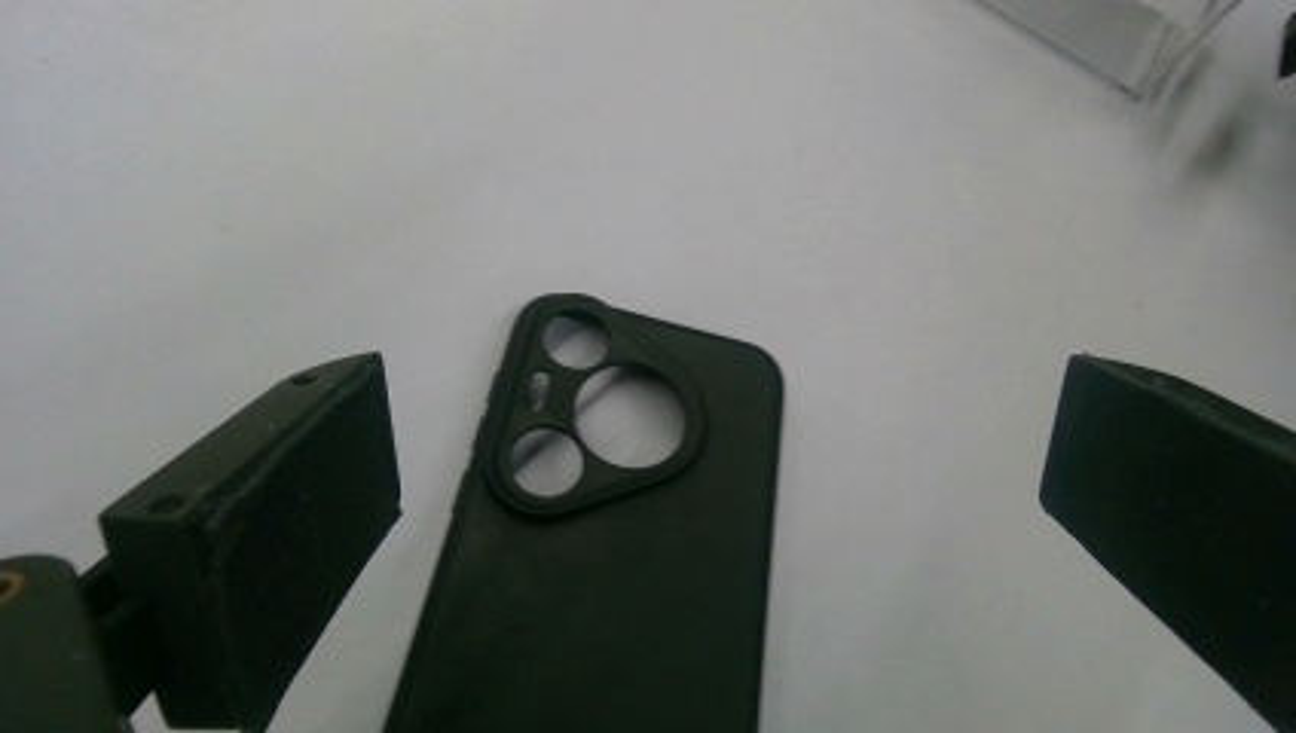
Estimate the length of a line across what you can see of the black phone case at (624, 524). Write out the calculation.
Real span ≈ 7.7 cm
Edge pixels: (456, 511), (772, 537)
Apparent span = √((772 − 456)² + (537 − 511)²) = 317 px
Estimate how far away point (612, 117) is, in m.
0.238
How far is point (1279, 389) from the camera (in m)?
0.244
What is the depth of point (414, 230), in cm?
19.8
